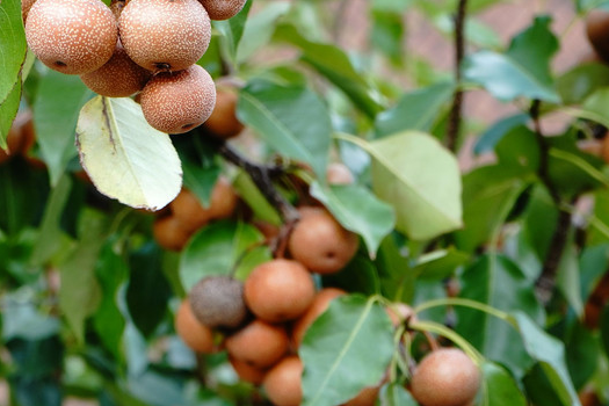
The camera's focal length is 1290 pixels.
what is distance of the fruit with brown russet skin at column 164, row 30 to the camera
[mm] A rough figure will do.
342
